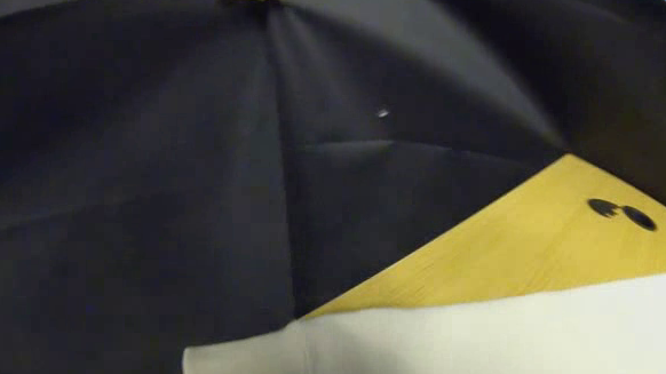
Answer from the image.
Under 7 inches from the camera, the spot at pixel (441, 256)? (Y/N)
N
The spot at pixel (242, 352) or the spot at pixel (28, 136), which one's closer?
The spot at pixel (242, 352)
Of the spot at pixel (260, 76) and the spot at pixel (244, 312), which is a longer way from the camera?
The spot at pixel (244, 312)
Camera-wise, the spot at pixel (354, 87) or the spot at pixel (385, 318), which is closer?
The spot at pixel (385, 318)
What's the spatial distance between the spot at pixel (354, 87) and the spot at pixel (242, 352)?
19.2 inches
